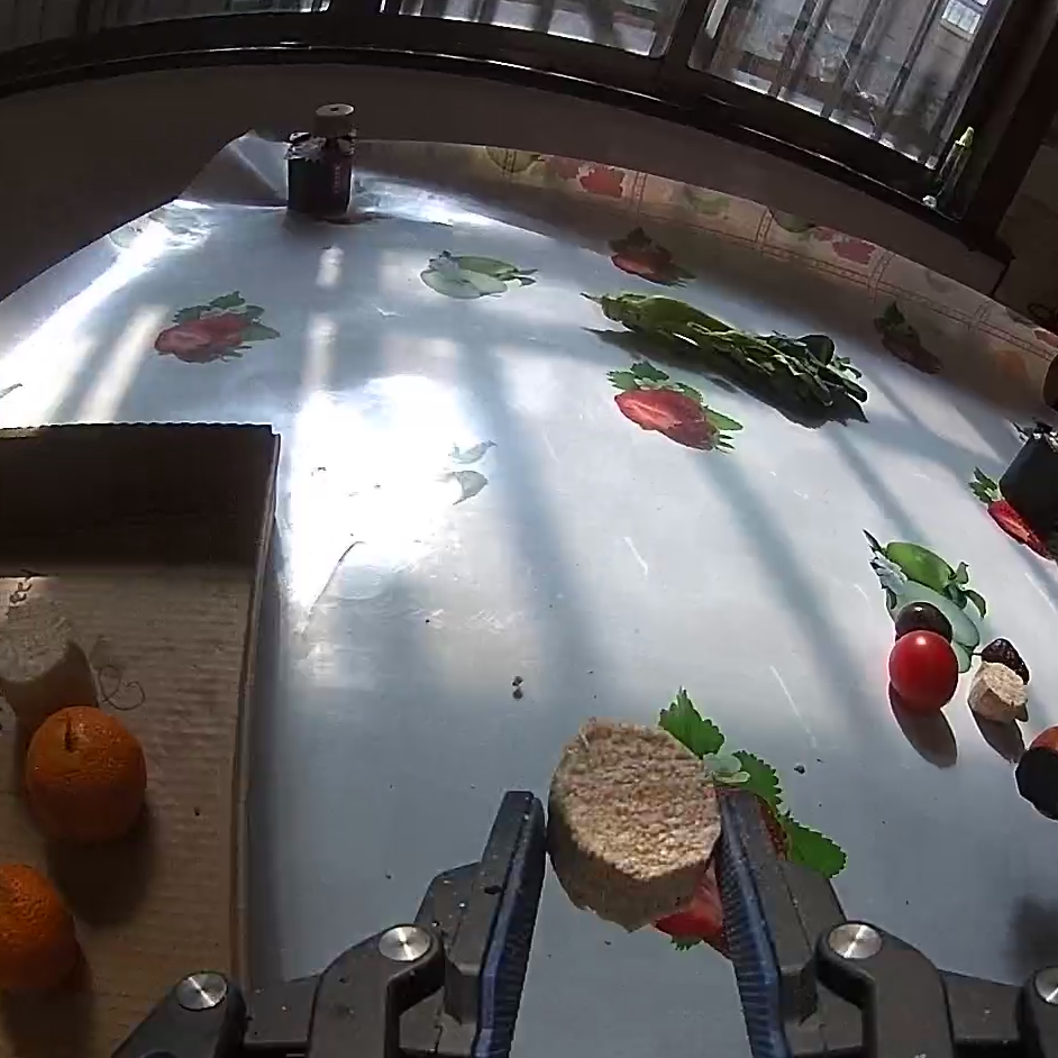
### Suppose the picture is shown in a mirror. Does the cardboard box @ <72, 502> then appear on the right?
yes

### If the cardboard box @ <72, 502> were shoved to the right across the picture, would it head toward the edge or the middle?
the middle

